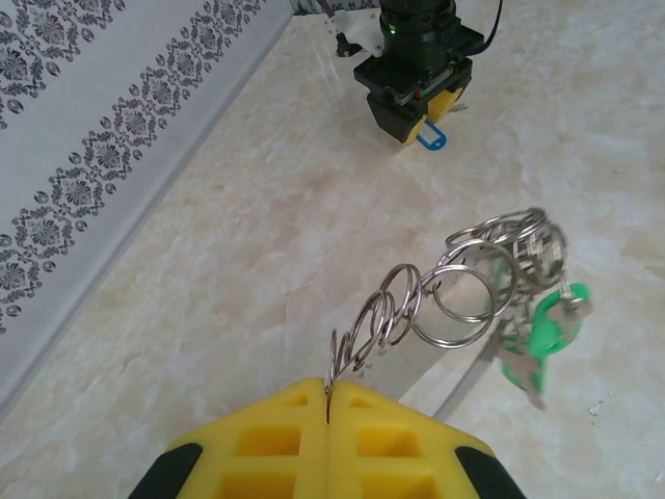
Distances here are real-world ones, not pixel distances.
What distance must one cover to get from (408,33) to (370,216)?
0.539ft

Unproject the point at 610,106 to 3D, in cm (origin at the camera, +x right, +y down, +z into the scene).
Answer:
(26.8, -13.8, 38.0)

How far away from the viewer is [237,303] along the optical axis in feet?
1.340

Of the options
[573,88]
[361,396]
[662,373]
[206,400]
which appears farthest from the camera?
[573,88]

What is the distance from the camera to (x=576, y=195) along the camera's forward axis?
344mm

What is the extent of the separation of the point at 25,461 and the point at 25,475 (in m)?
0.014

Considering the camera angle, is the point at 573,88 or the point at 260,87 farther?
the point at 260,87

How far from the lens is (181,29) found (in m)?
0.566

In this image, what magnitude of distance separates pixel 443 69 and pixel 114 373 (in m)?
0.428

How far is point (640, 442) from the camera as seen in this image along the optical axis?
0.245m

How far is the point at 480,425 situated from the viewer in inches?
10.97

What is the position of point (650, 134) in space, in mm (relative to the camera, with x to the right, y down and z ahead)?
(283, -103, 351)

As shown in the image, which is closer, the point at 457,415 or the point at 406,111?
the point at 457,415

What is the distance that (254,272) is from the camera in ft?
1.383

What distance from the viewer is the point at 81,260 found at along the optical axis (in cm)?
51.0

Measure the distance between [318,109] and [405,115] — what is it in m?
0.189

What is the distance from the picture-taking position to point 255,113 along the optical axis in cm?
57.8

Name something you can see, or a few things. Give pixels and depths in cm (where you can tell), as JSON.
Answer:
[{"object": "blue tag", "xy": [433, 139], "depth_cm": 43.0}, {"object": "thin metal keyring", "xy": [343, 359]}, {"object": "green cap", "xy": [544, 327]}]
